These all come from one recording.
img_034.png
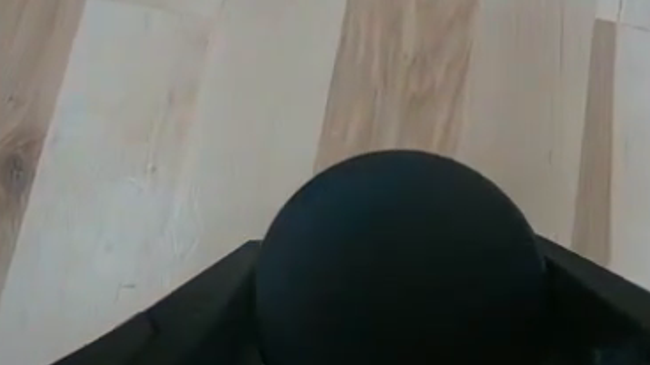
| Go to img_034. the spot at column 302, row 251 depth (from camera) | 8.6 centimetres |
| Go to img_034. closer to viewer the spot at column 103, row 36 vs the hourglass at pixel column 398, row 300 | the hourglass at pixel column 398, row 300 |
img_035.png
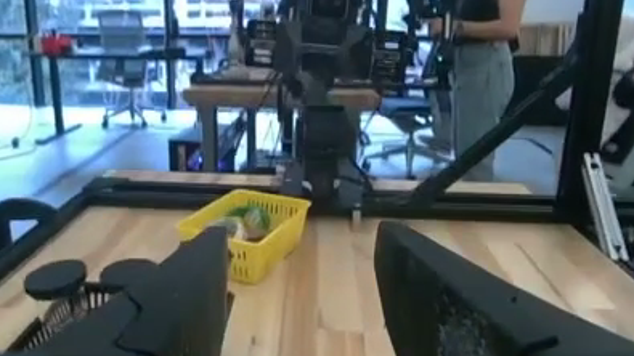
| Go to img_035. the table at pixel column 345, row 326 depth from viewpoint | 51.8 centimetres |
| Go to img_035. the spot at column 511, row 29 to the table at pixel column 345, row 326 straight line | 201.0 centimetres |
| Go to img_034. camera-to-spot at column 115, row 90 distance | 19.1 centimetres |
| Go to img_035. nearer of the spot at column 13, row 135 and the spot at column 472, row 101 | the spot at column 472, row 101 |
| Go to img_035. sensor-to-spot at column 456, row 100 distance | 238.1 centimetres |
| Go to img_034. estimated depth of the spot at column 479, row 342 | 8.2 centimetres |
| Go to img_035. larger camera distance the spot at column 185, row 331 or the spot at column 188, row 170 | the spot at column 188, row 170 |
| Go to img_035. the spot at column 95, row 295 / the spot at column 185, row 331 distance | 35.5 centimetres |
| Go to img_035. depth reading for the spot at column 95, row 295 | 38.1 centimetres |
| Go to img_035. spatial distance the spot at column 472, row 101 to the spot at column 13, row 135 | 388.9 centimetres |
